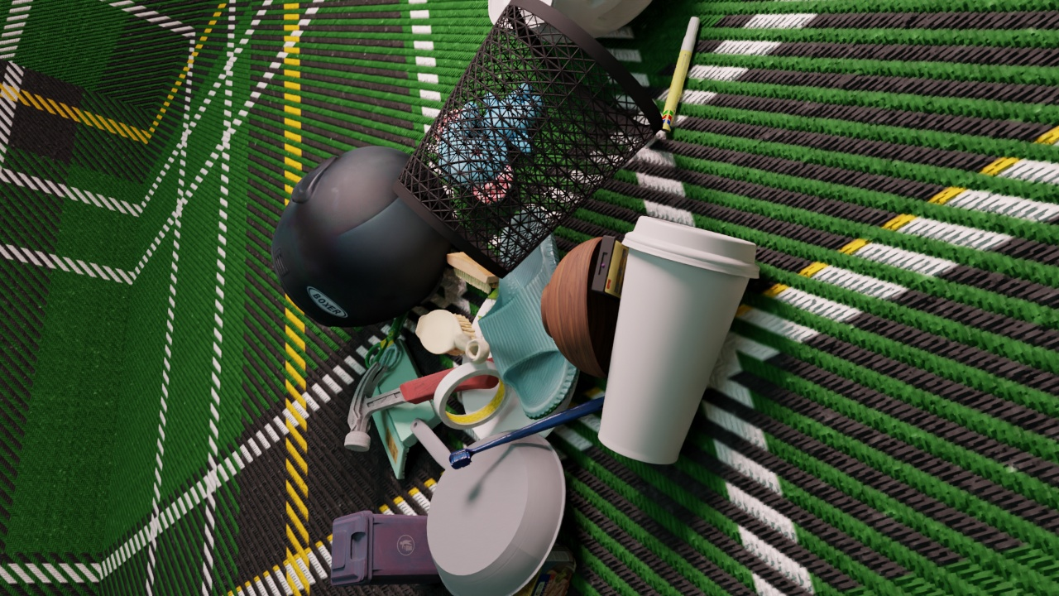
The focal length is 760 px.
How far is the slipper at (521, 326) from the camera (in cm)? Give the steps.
Edge pixels: (516, 267), (541, 418)
True span across the line of sight ≈ 18.2 cm
Span in pixels = sqrt((541 - 516)^2 + (418 - 267)^2) = 153 px
Depth = focal length * true span / span in pixels = 760 * 18.2 / 153 = 90.4 cm
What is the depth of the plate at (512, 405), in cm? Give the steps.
Edge pixels: (488, 298), (488, 437)
True span across the line of sight ≈ 17.4 cm
Span in pixels = 437 - 298 = 139 px
Depth = focal length * true span / span in pixels = 760 * 17.4 / 139 = 95.1 cm
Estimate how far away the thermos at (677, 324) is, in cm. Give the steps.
Edge pixels: (697, 228), (640, 461)
True span across the line of sight ≈ 23.4 cm
Span in pixels = sqrt((697 - 640)^2 + (461 - 228)^2) = 240 px
Depth = focal length * true span / span in pixels = 760 * 23.4 / 240 = 74.1 cm
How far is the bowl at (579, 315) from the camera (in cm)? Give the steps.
Edge pixels: (606, 235), (582, 372)
True span across the line of sight ≈ 14.7 cm
Span in pixels = sqrt((606 - 582)^2 + (372 - 235)^2) = 139 px
Depth = focal length * true span / span in pixels = 760 * 14.7 / 139 = 80.4 cm
